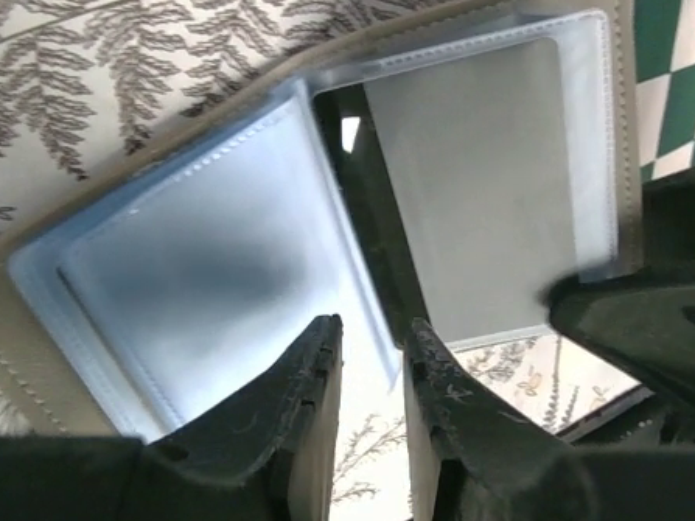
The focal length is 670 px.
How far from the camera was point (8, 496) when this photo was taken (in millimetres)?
33

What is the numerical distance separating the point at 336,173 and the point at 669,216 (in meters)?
0.119

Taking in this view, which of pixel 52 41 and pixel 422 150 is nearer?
pixel 52 41

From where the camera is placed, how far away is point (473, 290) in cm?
17.8

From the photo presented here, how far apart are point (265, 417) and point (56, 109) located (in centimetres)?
6.9

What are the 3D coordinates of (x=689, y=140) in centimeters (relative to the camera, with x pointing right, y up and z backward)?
(15.6, 5.4, -29.4)

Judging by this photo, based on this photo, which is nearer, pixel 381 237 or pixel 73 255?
pixel 73 255

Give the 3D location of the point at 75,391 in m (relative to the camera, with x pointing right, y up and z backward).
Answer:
(-0.054, -0.026, -0.137)

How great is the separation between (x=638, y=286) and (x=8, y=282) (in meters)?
0.144

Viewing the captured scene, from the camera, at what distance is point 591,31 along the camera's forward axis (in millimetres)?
143

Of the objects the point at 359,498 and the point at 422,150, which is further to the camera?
the point at 359,498

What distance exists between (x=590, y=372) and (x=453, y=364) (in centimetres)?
22.7

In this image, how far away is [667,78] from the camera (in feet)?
0.854

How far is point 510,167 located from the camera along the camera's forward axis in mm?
158

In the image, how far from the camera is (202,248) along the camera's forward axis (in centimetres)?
14.0

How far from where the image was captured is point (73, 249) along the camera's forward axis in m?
0.125

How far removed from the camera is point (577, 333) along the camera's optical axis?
179mm

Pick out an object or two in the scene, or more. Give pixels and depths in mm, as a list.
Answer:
- pale grey card (496, 178): 160 mm
- card holder (185, 241): 137 mm
